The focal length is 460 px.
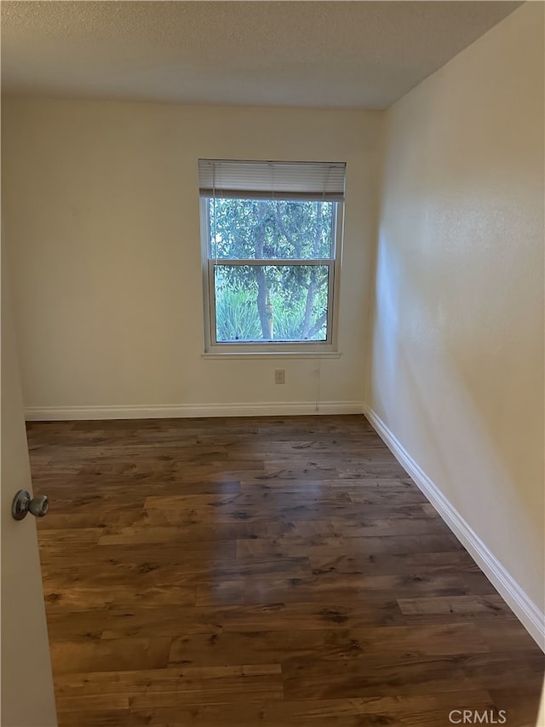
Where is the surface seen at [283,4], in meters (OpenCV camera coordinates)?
(0.05, -1.42, 1.82)

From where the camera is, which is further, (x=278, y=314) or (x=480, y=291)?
(x=278, y=314)

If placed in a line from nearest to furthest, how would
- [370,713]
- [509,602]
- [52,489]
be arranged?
[370,713], [509,602], [52,489]

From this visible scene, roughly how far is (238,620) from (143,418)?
7.50ft

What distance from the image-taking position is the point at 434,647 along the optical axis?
1670 mm

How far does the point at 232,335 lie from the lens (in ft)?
12.4

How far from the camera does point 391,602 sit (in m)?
1.87

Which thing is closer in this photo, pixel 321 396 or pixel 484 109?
pixel 484 109

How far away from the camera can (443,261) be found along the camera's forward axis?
243cm

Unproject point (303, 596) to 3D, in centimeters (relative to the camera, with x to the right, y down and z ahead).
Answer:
(13, 97, 190)

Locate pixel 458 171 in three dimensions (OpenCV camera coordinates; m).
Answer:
(0.92, -0.95, 2.26)

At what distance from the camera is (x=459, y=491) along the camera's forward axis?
7.53 ft

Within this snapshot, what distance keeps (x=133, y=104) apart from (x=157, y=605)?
3.17 meters

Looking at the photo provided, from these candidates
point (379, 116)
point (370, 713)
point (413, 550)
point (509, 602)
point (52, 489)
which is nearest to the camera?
point (370, 713)

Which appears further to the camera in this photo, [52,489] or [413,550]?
[52,489]

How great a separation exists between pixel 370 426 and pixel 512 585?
73.6 inches

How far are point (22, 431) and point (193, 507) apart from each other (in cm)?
168

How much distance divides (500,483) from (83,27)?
8.87 feet

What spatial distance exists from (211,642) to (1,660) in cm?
97

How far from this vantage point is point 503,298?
1.90 m

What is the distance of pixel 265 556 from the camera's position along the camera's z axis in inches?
84.2

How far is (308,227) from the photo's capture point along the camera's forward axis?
3607 mm

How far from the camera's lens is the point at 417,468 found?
281 cm
